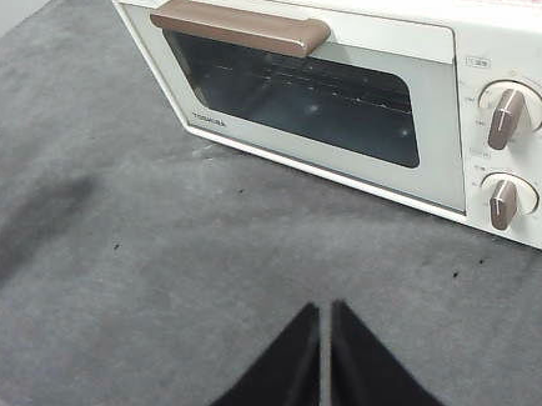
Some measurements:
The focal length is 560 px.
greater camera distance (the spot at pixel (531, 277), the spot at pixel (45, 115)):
the spot at pixel (45, 115)
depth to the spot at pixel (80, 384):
0.449 metres
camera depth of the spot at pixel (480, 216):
0.388 metres
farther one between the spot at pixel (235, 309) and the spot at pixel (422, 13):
the spot at pixel (235, 309)
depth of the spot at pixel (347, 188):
0.495 metres
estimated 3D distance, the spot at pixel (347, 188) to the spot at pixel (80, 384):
0.264 metres
